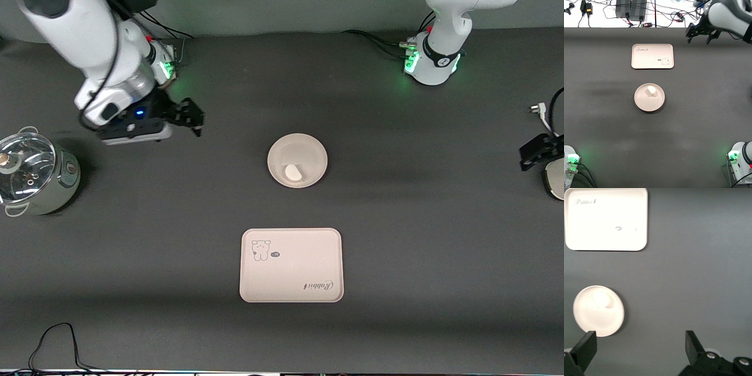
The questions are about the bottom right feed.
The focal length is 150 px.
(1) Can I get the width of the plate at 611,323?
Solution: 0.199 metres
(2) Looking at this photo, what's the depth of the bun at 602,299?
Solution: 0.574 metres
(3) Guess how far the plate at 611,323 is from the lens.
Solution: 0.583 metres
